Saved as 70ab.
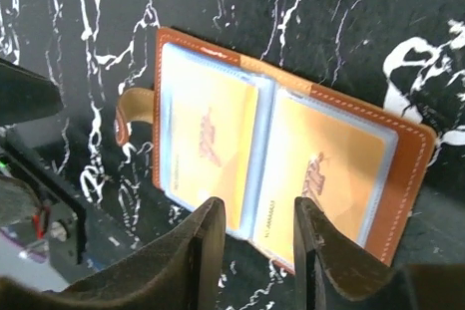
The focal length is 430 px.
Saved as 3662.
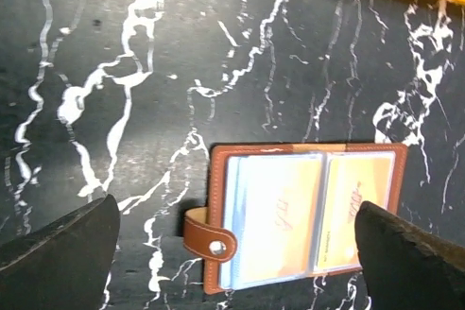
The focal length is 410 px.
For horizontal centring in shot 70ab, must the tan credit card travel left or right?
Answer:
left
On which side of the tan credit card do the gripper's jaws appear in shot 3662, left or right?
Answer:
left
